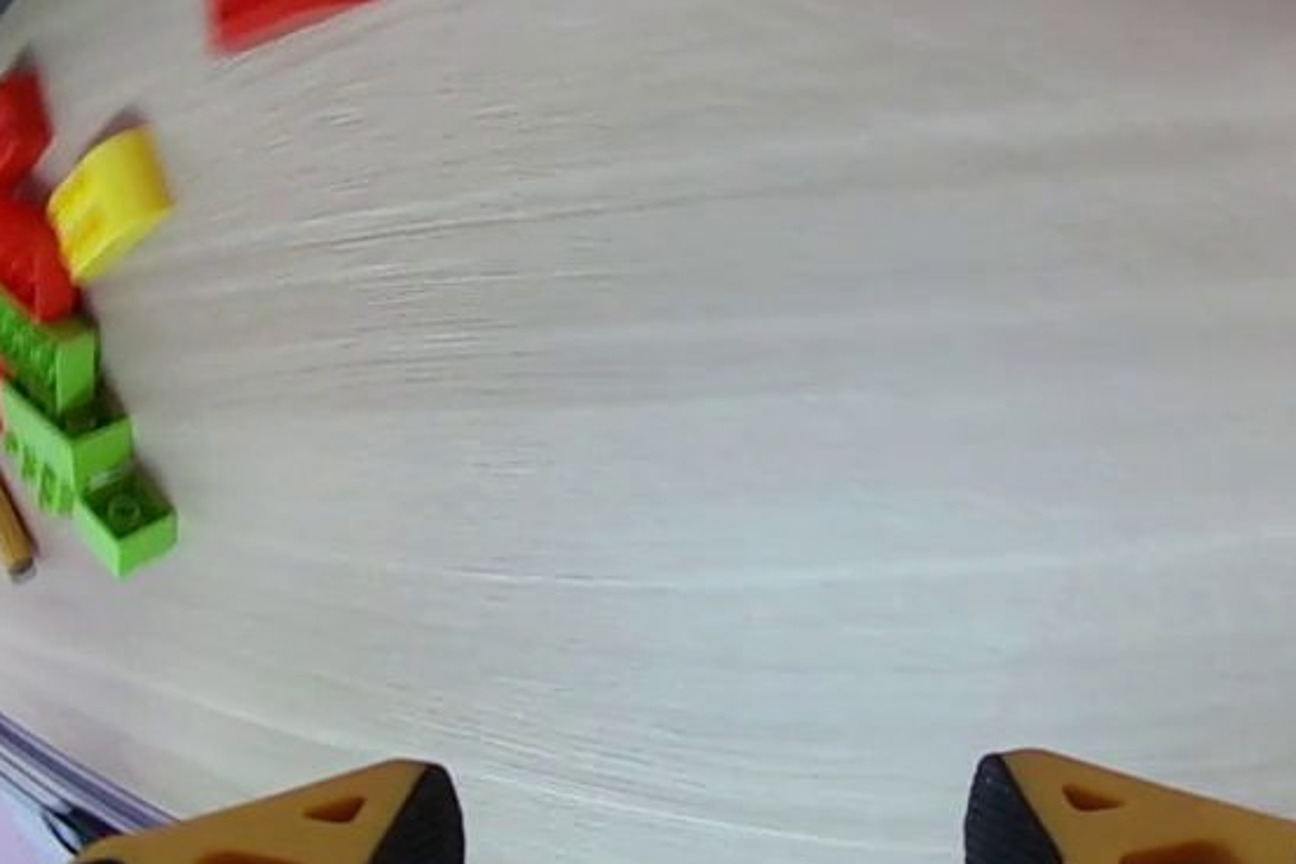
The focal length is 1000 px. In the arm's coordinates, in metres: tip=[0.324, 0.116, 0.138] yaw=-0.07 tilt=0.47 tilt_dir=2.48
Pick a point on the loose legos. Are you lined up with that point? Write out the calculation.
Loose legos: pixel (59, 401)
Where the gripper would land: (947, 419)
Error right in the picture ≈ -0.315 m
Error up in the picture ≈ -0.030 m
Picture right, in the arm's axes = (cos(yaw), sin(yaw)) = (cos(-0.07), sin(-0.07)) = (0.998, -0.070)
Picture up, in the arm's axes = (-sin(yaw), cos(yaw)) = (0.070, 0.998)
Move = error right × picture right + error up × picture up = -0.315 × (0.998, -0.070) + (-0.030) × (0.070, 0.998) = (-0.316, -0.008) m
Target = tip + move = (0.324, 0.116) + (-0.316, -0.008) = (0.008, 0.108) m
Distance to move = √((-0.316)² + (-0.008)²) = 0.316 m
Lined up (within 0.02 m)? 0.316 ≥ 0.02, so no
